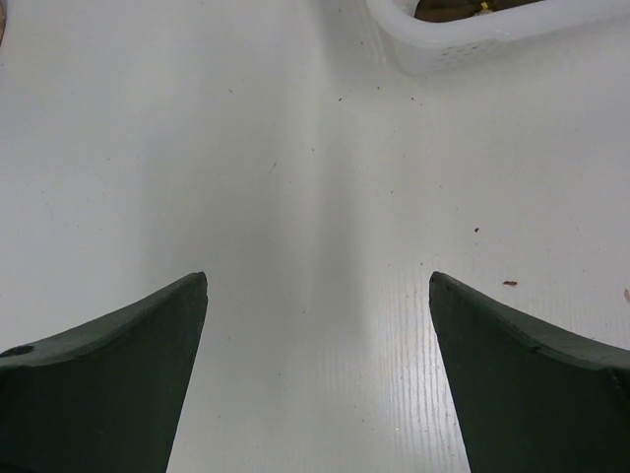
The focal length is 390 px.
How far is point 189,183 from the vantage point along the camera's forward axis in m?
0.31

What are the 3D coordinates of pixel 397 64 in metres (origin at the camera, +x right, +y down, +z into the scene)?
(0.063, -0.141, 0.309)

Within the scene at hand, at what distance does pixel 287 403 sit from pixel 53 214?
24.1 centimetres

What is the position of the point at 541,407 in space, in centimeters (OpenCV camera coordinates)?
(4.3, 3.3, 7.4)

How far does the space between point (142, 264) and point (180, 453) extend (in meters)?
0.14

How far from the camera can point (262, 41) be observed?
1.046ft

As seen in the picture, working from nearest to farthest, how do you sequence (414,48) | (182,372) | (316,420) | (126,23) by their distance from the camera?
1. (182,372)
2. (414,48)
3. (316,420)
4. (126,23)

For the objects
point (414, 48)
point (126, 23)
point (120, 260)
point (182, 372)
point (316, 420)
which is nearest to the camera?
point (182, 372)

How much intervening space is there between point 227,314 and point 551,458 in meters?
0.25

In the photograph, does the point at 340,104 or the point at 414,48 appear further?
the point at 340,104

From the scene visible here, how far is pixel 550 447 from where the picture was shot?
0.07 m

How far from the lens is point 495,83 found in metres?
0.30

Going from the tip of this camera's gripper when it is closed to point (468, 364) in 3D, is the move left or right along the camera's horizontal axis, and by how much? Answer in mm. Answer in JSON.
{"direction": "right", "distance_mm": 44}

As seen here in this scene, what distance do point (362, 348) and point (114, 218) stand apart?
0.22m

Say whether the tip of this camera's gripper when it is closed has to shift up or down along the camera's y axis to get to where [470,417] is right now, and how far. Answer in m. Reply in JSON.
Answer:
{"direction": "down", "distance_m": 0.035}

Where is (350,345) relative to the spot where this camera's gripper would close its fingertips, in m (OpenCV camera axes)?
(0.024, 0.061, 0.134)

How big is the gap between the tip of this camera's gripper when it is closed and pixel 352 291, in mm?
143

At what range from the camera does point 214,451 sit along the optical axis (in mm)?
280

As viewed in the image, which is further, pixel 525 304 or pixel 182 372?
pixel 525 304

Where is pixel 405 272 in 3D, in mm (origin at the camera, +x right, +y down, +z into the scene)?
(64, 25, 288)

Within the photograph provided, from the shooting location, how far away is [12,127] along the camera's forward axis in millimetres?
322

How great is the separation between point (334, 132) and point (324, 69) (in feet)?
0.18

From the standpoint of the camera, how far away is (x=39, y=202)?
12.28 inches

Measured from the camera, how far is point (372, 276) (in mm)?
289

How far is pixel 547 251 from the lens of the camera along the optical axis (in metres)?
0.28

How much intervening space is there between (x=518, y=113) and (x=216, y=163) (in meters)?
0.24

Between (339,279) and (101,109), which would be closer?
(339,279)
